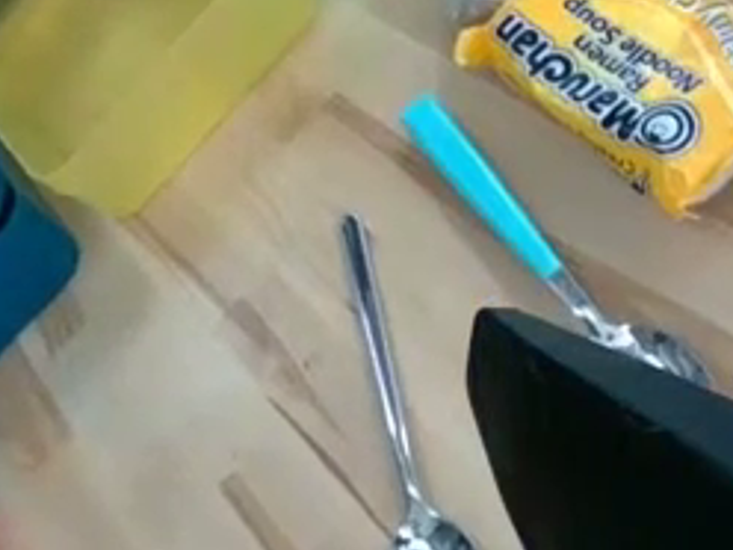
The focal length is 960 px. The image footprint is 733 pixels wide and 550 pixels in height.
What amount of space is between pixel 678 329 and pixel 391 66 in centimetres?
18.9

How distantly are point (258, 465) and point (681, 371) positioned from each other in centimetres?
17.4

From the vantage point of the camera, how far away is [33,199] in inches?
19.31

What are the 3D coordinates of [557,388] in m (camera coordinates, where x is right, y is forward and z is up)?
(0.018, 0.102, -0.011)

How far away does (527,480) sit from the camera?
113 mm

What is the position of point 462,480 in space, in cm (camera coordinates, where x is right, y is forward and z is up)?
(3.4, 39.9, -7.9)

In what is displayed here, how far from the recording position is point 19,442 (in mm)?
492

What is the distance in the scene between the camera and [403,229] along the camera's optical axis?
456 mm

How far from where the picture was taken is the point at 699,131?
37.4 centimetres

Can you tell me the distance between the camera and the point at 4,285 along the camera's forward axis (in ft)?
1.608

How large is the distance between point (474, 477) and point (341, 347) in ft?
0.268

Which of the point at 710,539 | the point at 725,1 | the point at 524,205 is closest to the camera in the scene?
the point at 710,539

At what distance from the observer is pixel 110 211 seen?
0.502 metres

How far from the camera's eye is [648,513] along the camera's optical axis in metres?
0.091

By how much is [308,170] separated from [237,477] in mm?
156

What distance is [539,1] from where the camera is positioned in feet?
1.387

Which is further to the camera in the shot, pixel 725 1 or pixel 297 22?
pixel 297 22

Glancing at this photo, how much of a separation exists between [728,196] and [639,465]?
33.7cm

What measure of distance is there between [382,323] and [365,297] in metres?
0.015

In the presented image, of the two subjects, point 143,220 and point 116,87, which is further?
point 116,87

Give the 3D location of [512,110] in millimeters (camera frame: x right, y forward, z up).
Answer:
(63, 458, 75)

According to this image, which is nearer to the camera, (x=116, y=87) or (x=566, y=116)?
(x=566, y=116)

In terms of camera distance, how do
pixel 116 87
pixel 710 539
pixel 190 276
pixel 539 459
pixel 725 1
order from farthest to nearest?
1. pixel 116 87
2. pixel 190 276
3. pixel 725 1
4. pixel 539 459
5. pixel 710 539
